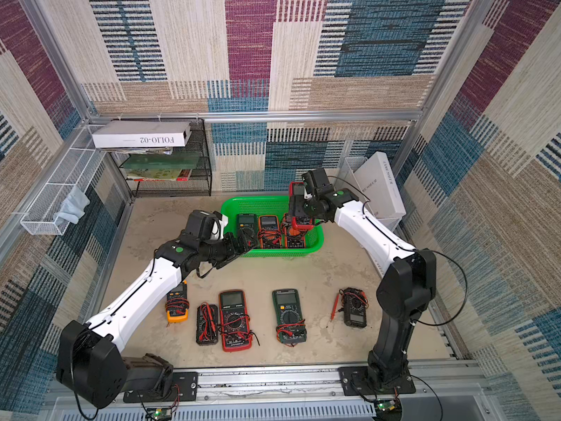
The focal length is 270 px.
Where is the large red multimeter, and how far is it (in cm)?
(235, 327), 82.1 cm
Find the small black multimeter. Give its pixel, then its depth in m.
(348, 320), 0.833 m
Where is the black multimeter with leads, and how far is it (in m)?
(207, 314), 0.839 m
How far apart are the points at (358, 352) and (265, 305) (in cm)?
30.9
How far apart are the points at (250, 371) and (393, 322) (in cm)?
44.1
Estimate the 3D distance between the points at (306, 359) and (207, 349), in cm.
30.0
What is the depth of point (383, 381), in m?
0.662
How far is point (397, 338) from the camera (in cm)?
58.1
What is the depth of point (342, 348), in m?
0.814
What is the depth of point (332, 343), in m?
0.823
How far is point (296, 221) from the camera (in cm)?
87.3
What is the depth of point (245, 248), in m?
0.682
